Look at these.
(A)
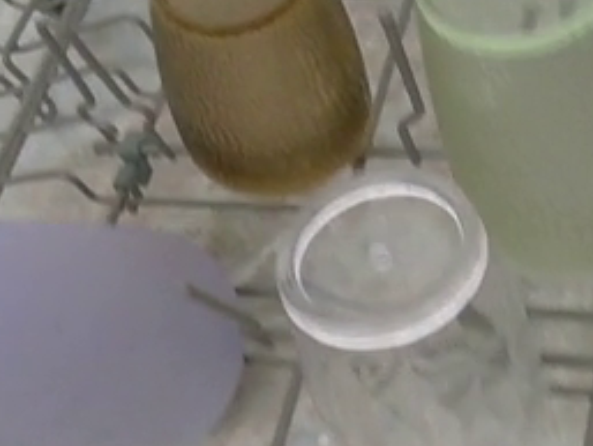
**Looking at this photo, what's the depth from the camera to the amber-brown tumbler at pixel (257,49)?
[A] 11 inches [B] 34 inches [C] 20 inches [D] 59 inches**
A

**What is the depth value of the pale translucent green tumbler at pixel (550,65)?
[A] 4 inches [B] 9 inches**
B

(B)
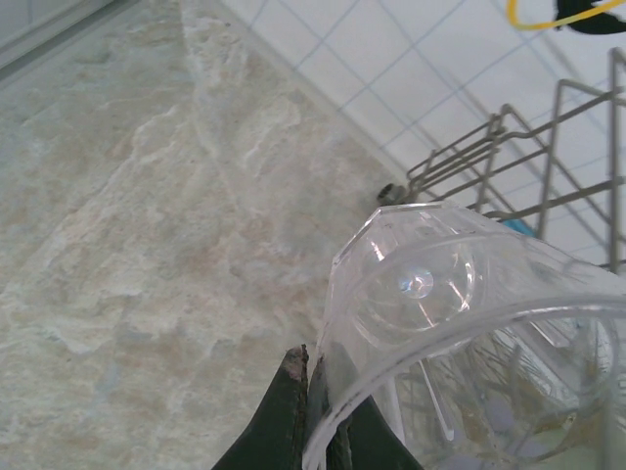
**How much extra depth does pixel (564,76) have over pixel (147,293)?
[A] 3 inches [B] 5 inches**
A

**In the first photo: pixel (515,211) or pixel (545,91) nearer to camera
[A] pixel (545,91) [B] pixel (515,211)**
A

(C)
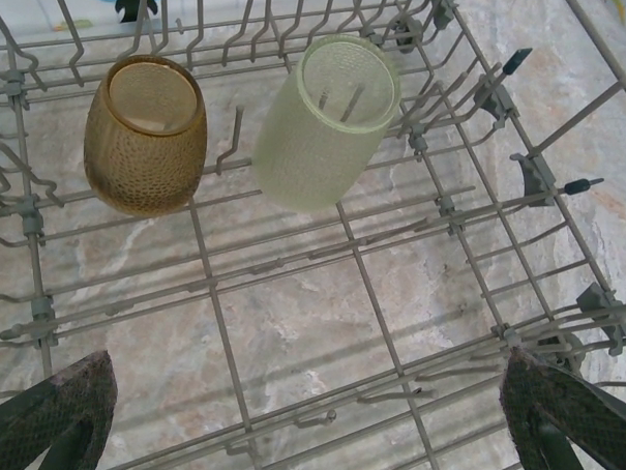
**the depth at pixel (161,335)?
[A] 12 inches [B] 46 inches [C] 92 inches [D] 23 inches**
A

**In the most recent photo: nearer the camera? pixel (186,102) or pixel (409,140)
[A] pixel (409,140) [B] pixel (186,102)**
B

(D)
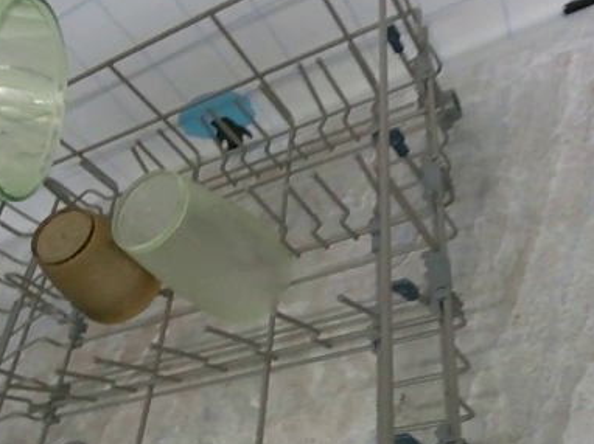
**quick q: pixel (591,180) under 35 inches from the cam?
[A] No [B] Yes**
B

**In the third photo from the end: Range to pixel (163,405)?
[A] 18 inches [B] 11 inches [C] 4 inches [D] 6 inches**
B

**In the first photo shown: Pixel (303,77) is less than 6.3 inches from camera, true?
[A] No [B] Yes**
A

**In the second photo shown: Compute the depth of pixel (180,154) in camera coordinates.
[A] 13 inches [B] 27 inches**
A

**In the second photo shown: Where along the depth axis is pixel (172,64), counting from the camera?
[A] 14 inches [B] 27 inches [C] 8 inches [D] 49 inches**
A

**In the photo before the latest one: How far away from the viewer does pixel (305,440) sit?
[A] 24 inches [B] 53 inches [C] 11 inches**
C

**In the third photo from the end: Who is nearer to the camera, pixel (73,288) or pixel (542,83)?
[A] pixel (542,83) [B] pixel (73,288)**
B

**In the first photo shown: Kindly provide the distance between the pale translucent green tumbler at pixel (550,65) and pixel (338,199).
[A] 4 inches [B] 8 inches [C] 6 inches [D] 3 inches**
D

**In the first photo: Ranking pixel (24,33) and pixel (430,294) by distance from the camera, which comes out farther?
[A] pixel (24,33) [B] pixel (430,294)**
A

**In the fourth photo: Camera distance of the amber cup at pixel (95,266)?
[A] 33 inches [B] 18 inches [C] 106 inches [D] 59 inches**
B

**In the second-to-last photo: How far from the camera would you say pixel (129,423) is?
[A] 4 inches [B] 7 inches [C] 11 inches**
C

